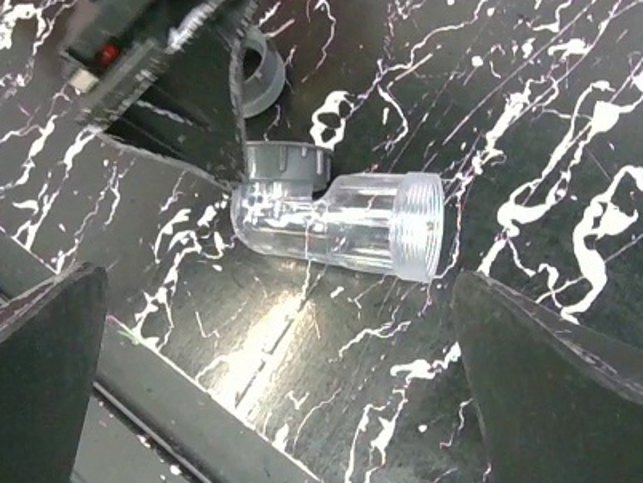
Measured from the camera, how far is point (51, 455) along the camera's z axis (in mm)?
117

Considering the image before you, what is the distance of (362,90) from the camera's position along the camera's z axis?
1.310 ft

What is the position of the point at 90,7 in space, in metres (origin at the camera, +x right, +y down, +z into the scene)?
(-0.088, -0.089, 0.228)

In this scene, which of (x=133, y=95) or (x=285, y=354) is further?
(x=285, y=354)

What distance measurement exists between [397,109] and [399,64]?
32 millimetres

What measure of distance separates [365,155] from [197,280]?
13.0cm

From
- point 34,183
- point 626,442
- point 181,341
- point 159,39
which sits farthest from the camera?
point 34,183

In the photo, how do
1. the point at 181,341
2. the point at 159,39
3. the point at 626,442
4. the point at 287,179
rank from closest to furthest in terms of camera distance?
the point at 626,442
the point at 159,39
the point at 287,179
the point at 181,341

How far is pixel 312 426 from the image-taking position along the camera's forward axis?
0.349 metres

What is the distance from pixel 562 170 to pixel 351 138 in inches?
4.86

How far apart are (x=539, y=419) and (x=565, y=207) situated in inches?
10.88

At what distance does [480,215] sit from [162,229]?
199mm

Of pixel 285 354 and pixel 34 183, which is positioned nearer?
pixel 285 354

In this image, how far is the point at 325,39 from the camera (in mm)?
417

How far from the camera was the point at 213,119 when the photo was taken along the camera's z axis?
259 mm

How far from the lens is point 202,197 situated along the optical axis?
1.330 ft

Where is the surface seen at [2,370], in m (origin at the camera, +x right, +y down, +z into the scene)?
(-0.049, 0.020, 0.095)

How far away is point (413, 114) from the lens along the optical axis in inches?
15.21

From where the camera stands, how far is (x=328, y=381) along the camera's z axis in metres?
0.354

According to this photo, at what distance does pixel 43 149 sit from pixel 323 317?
249 millimetres

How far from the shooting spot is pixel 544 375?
99mm

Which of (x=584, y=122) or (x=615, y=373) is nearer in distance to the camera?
(x=615, y=373)

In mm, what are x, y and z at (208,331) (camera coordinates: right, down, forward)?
(-68, 54, 379)
